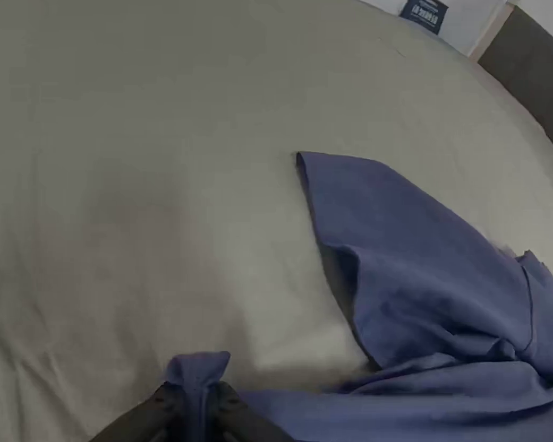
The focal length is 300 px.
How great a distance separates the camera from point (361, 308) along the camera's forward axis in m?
0.161

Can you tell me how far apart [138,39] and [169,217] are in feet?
0.686

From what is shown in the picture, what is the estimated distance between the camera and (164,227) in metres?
0.143

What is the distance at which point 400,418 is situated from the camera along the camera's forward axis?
0.418 feet

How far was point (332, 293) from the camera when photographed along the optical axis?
16.1 centimetres

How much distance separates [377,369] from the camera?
0.498 ft

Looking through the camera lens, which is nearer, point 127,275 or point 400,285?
point 127,275

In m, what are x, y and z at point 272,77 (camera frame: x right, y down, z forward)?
(0.002, -0.128, 0.255)

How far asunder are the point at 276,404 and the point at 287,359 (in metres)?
0.023

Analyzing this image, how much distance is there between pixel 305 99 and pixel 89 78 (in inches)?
6.95

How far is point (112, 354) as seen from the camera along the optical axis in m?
0.104

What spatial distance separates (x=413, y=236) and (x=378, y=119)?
0.136m

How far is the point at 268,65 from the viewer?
267mm

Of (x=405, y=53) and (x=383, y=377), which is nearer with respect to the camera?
(x=383, y=377)

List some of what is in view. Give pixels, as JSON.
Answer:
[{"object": "shirt", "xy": [459, 345]}]

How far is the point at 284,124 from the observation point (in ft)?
0.724

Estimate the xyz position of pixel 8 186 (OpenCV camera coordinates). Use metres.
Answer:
(-0.144, -0.025, 0.120)

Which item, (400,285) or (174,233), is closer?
(174,233)
